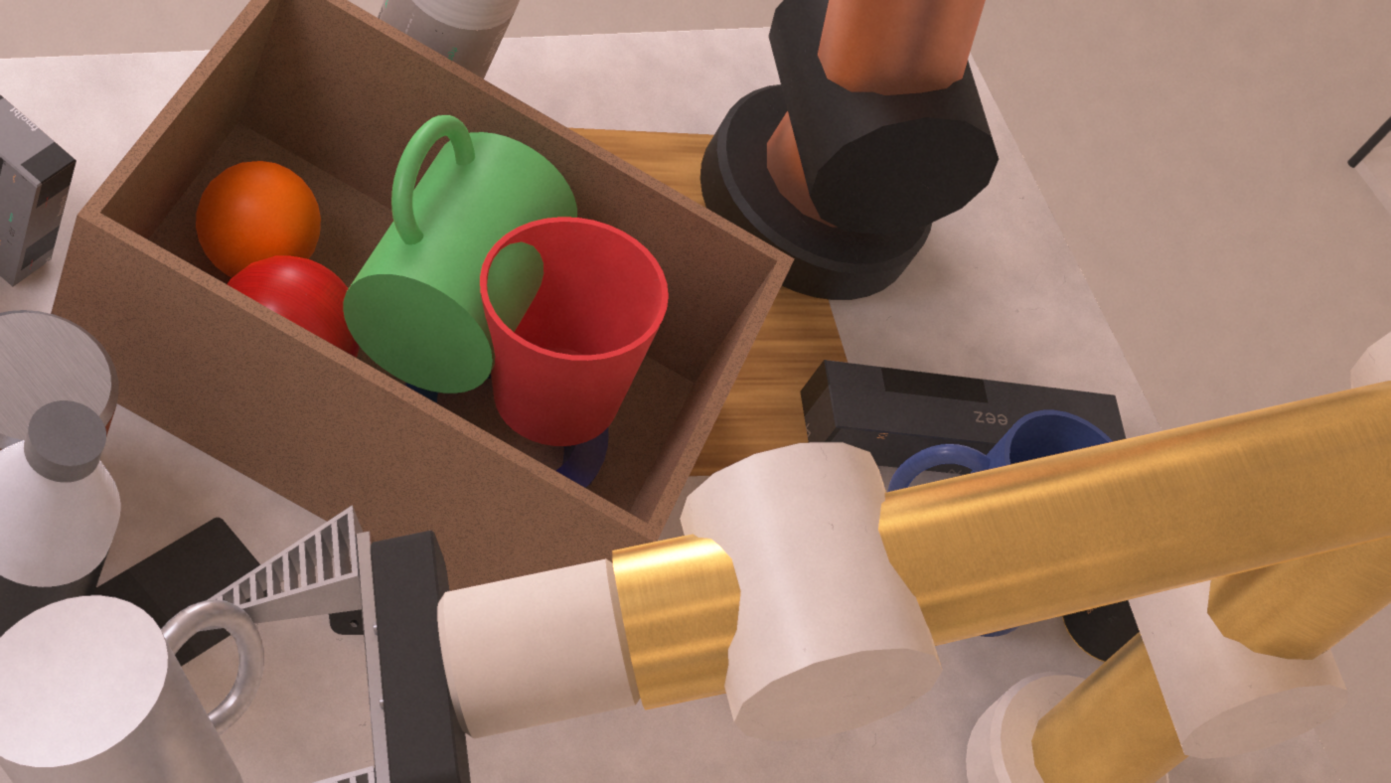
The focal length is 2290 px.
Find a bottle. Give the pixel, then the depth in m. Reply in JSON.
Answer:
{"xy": [54, 511], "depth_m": 0.912}

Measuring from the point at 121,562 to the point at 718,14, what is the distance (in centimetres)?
160.6

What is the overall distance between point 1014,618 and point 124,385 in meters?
0.472

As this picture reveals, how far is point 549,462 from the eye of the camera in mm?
1197

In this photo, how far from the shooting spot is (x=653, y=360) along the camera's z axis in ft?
4.131

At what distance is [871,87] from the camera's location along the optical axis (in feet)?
4.016

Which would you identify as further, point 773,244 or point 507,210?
point 773,244

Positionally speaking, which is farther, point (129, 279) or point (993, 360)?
point (993, 360)

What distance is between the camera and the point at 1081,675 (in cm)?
125.6

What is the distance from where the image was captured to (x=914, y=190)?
1272 mm

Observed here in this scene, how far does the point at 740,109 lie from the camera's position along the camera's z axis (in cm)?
134.4

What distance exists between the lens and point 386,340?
1.116 m

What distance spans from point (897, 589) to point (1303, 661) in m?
0.276

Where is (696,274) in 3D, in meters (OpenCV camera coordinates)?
(0.001, -0.061, 1.200)

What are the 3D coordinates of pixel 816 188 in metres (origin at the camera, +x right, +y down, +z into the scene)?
(0.066, -0.111, 1.253)

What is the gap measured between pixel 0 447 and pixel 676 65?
558 millimetres

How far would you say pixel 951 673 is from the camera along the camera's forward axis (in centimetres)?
122.4

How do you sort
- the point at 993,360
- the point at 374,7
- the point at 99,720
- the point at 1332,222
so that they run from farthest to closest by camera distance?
the point at 1332,222, the point at 374,7, the point at 993,360, the point at 99,720
